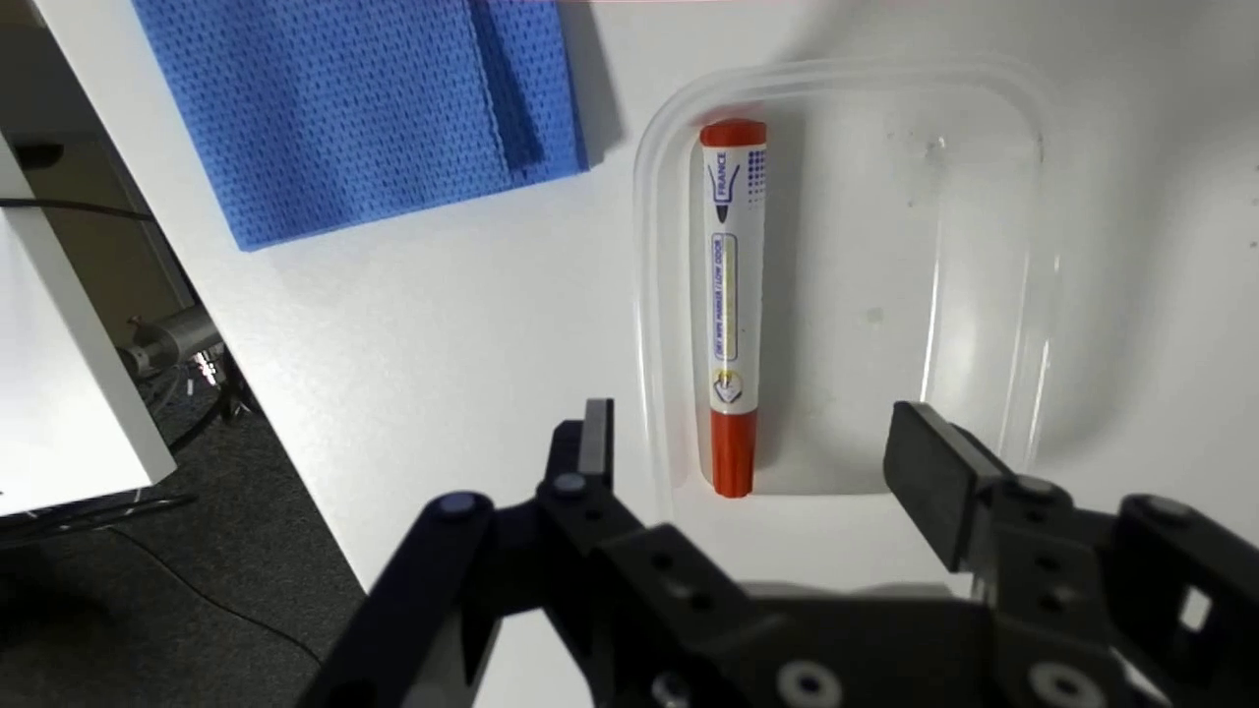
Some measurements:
the marker seen at column 732, row 139 grip opening = 2 centimeters.
the marker seen at column 732, row 139 length estimate = 13 centimeters.
